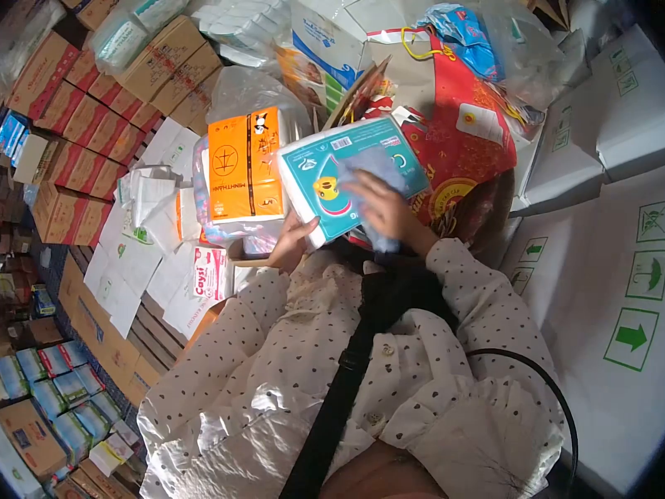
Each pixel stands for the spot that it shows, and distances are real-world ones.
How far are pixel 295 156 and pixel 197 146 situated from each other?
603 millimetres

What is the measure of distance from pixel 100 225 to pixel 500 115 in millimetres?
2436

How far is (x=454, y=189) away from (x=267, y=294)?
0.463 metres

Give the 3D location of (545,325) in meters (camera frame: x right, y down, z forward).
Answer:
(0.324, 0.115, 0.271)

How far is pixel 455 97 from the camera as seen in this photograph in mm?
484

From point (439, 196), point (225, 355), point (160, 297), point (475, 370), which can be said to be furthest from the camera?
point (160, 297)

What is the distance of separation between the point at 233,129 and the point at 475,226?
67.2cm

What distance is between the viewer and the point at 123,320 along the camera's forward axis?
54.05 inches

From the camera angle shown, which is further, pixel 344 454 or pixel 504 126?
pixel 504 126

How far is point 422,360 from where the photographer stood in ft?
0.757

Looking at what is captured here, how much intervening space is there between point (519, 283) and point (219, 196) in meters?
0.730

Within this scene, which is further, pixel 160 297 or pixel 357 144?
pixel 160 297

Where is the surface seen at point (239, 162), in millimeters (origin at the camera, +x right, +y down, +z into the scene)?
(-238, -224, 600)

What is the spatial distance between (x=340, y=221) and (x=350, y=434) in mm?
359

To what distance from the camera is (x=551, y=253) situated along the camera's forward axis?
0.321m

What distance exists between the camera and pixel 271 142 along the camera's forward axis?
589 mm

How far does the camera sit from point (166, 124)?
1.417m

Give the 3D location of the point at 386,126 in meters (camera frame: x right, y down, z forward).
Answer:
(0.121, -0.272, 0.510)

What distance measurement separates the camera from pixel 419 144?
563 millimetres

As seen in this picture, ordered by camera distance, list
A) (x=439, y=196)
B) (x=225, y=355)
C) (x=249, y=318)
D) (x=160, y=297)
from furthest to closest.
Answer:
(x=160, y=297) > (x=439, y=196) > (x=249, y=318) > (x=225, y=355)

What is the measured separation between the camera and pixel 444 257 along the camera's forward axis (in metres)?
0.388

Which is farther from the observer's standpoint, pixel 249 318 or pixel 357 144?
pixel 357 144

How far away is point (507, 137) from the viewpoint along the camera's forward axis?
0.473m
